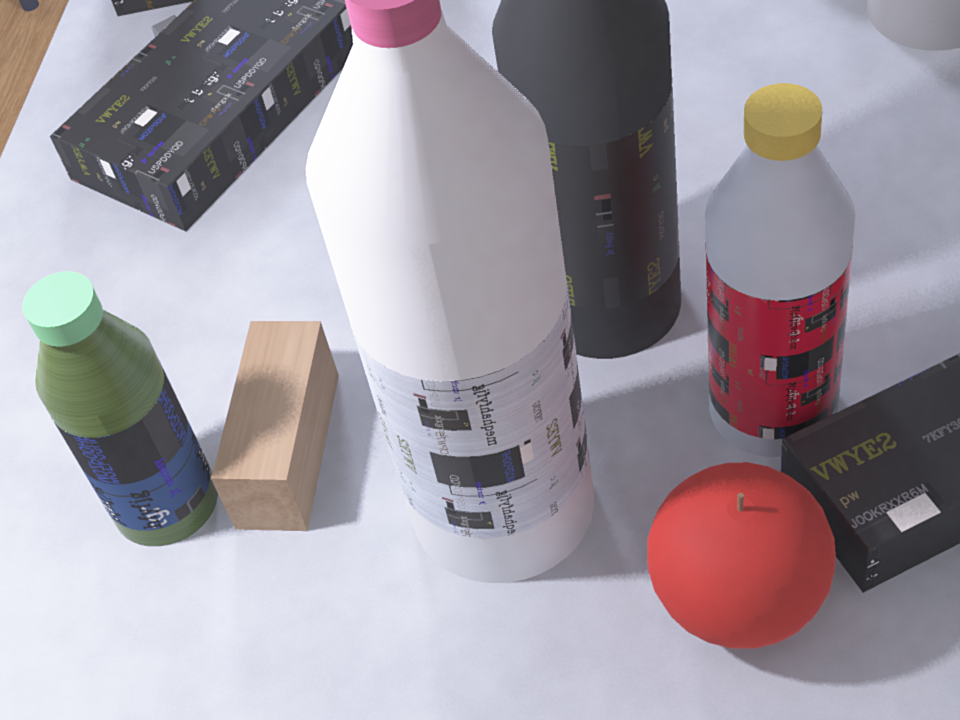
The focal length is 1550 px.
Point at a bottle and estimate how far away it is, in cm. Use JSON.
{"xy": [456, 291], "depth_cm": 54.9}
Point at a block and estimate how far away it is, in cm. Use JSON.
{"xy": [276, 426], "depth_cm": 72.6}
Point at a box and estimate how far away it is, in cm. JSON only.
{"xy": [203, 102], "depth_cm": 88.6}
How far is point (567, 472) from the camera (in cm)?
67.1
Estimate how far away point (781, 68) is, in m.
0.896
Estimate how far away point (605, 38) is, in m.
0.629
